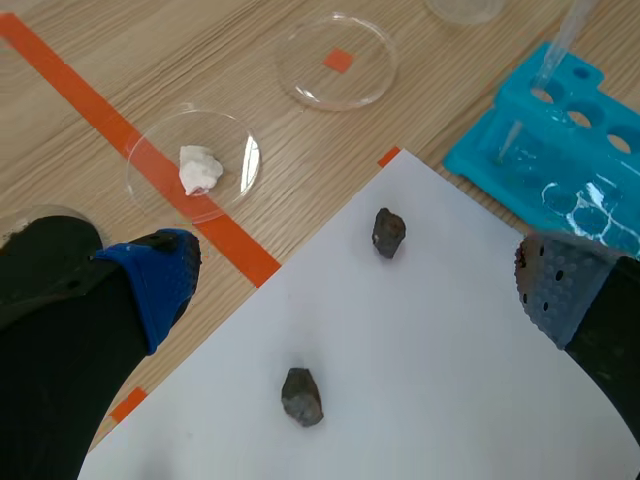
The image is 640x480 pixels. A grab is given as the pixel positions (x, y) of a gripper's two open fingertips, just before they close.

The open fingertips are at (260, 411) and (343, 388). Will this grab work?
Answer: Yes

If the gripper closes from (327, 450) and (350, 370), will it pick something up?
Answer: No

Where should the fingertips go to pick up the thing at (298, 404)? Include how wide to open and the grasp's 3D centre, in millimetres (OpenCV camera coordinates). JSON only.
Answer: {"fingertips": [[262, 401], [340, 394]], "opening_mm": 41, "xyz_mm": [-12, 79, 206]}

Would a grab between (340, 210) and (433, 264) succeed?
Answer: Yes

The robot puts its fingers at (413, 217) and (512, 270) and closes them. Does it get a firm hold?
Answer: No

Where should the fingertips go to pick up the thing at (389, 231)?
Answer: [[353, 227], [418, 249]]

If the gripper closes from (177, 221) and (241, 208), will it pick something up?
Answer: No

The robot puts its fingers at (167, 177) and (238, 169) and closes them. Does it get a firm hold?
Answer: Yes

